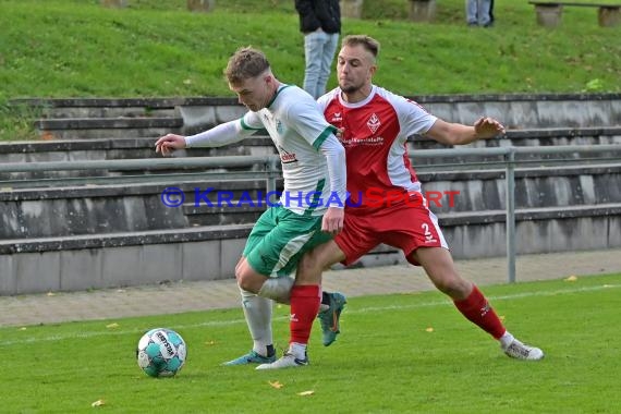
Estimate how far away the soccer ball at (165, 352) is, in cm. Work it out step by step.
Edges: (137, 352), (187, 352)
Physical size: about 28.9 cm
Size in pixels = 187 - 137 = 50 px
Focal length: about 3020 px
Depth = focal length * physical size / size in pixels = 3020 * 28.9 / 50 = 1745.6 cm
